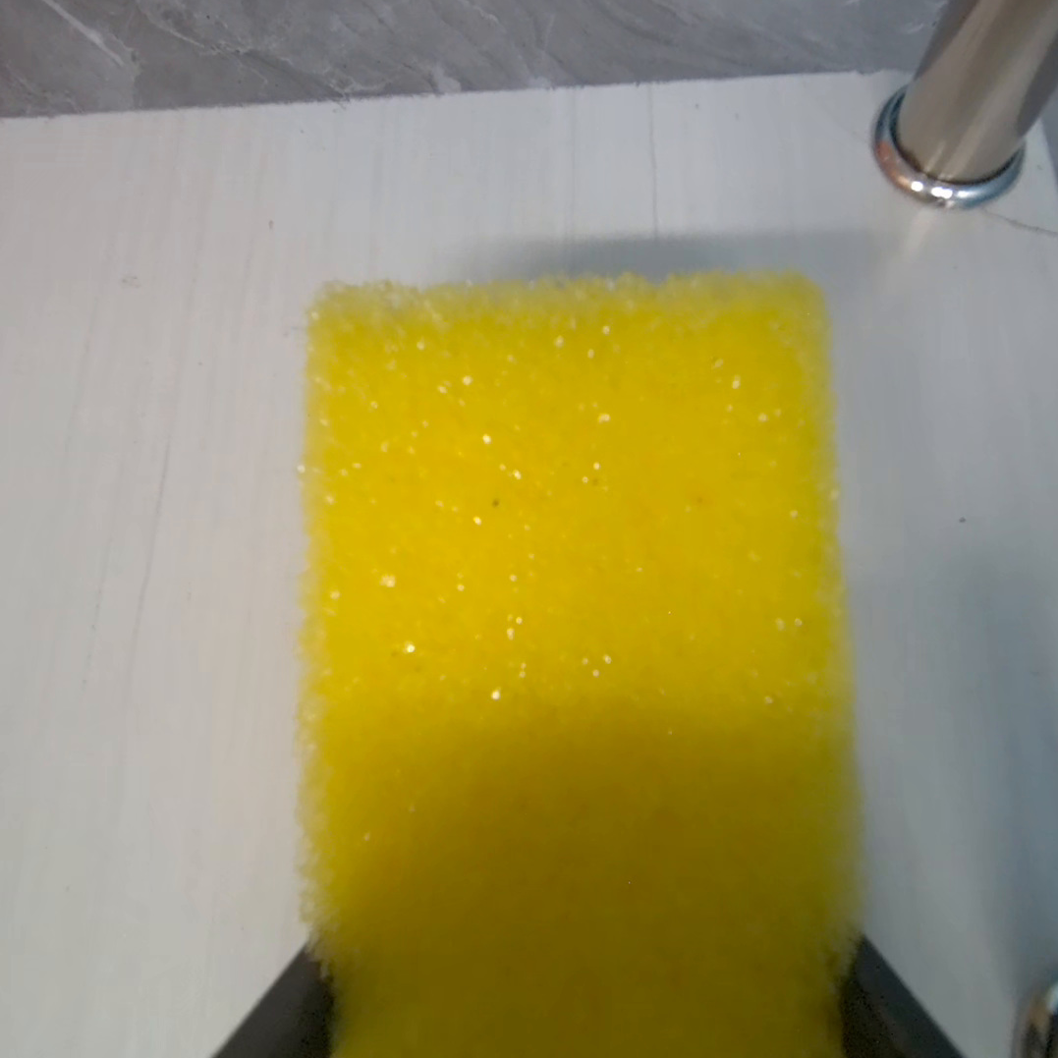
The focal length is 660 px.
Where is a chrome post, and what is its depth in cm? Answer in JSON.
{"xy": [1017, 27], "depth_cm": 11.0}
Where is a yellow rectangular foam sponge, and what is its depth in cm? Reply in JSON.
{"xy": [578, 801], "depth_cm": 7.4}
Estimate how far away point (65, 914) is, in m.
0.108
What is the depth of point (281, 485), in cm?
12.6
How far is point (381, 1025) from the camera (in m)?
0.073
